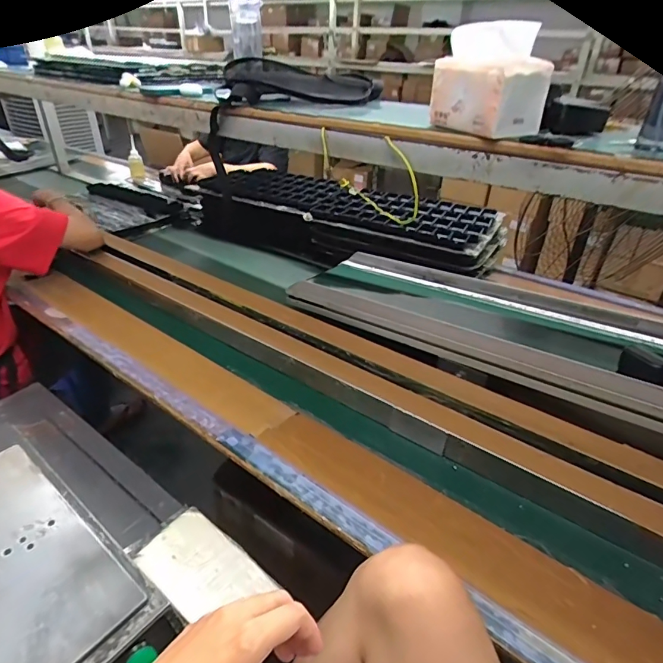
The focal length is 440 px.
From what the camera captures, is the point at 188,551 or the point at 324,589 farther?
the point at 324,589

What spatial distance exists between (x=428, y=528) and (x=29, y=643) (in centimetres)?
45.7

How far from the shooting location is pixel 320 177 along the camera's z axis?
4.917 ft

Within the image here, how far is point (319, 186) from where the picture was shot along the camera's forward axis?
1.426m

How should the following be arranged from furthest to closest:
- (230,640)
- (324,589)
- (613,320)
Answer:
(324,589)
(613,320)
(230,640)

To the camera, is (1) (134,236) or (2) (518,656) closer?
(2) (518,656)

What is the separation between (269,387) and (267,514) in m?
0.293

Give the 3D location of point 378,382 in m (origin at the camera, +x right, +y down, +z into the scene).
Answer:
(0.080, 0.088, 0.759)

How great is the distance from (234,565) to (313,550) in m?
0.294

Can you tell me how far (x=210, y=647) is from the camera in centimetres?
28.1

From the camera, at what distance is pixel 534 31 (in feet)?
1.711

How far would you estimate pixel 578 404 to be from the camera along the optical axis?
26.22 inches

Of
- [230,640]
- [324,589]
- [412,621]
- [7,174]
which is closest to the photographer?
[230,640]

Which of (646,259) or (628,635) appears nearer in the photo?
(628,635)

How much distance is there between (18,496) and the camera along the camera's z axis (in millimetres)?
594

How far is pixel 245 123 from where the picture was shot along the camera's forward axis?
80.3 centimetres

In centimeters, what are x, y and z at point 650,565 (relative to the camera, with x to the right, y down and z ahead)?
(38.8, 28.5, 53.7)

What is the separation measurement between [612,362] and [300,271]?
79.6cm

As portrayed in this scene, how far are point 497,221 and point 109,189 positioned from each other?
4.323 feet

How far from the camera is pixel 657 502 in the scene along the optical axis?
1.806 feet

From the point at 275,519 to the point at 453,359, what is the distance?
0.481 metres

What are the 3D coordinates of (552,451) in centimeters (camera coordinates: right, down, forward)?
(31.8, 17.2, 63.3)

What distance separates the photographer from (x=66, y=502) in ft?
1.920
